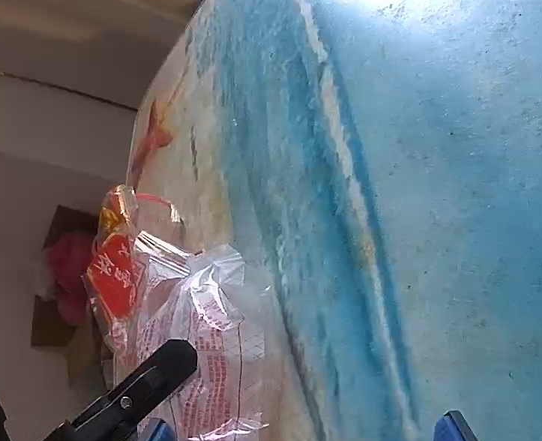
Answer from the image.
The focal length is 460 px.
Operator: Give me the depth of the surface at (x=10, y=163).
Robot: about 1.108 meters
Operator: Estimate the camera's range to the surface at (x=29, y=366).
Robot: about 1.328 meters
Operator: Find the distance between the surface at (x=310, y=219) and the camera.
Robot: about 0.200 meters
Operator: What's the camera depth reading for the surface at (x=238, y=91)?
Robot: about 0.315 meters
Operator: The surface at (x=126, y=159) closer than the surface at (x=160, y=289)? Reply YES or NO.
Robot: NO
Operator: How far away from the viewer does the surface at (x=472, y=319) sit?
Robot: about 0.121 meters
